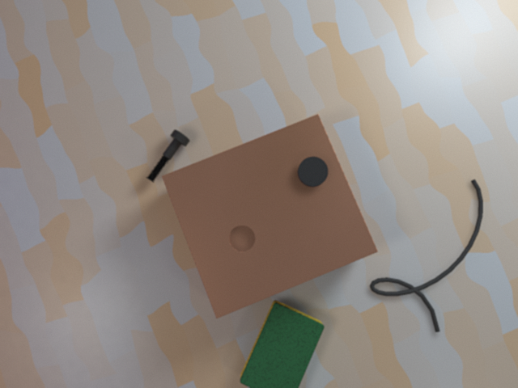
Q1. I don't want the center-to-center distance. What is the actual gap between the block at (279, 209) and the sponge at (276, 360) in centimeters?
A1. 1.4

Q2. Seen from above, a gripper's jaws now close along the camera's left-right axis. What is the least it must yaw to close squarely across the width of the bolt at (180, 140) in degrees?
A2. 35

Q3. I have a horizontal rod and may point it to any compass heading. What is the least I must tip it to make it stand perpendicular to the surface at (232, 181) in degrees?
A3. 90

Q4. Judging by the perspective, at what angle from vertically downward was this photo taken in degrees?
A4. 6

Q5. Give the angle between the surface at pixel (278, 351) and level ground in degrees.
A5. 0

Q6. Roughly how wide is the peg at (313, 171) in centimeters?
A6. 3.1

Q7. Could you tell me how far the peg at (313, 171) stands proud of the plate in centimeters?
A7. 0.7

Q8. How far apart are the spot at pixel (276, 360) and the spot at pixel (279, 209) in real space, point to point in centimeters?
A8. 16.4

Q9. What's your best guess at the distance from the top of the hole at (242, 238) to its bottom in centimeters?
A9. 0.6

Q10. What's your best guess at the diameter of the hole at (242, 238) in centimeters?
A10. 2.7

